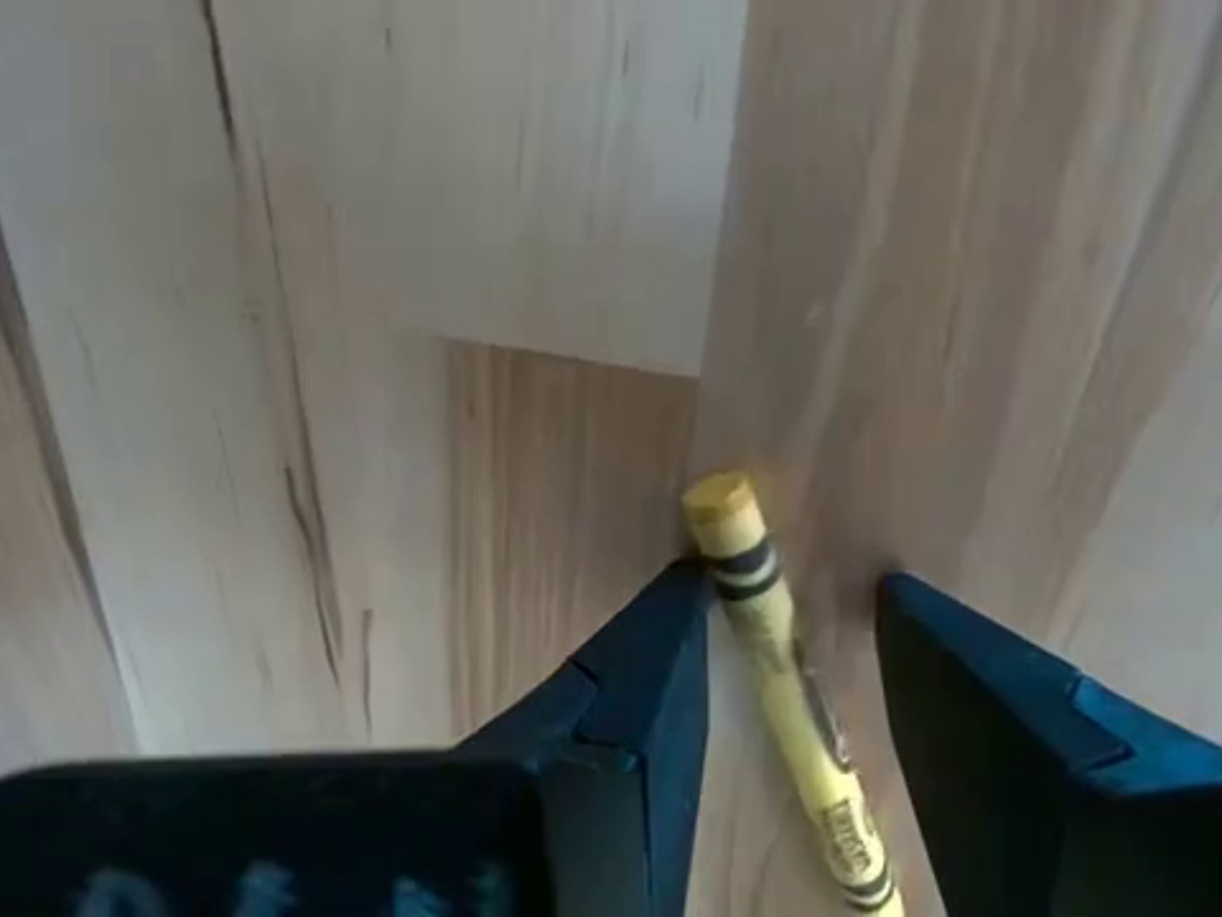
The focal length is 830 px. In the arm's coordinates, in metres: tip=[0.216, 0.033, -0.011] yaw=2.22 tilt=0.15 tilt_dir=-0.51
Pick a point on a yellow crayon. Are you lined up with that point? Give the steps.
Yellow crayon: pixel (724, 510)
Where the gripper would land: (814, 597)
Error right in the image: about -0.011 m
Error up in the image: about 0.015 m
Image right, in the arm's axes = (cos(yaw), sin(yaw)) = (cos(2.22), sin(2.22)) = (-0.605, 0.797)
Image up, in the arm's axes = (-sin(yaw), cos(yaw)) = (-0.797, -0.605)
Move = error right * image right + error up * image up = -0.011 * (-0.605, 0.797) + 0.015 * (-0.797, -0.605) = (-0.005, -0.018) m
Target = tip + move = (0.216, 0.033) + (-0.005, -0.018) = (0.211, 0.015) m
Length of the move = sqrt((-0.005)^2 + (-0.018)^2) = 0.019 m
Lined up (within 0.02 m)? 0.019 < 0.02, so yes
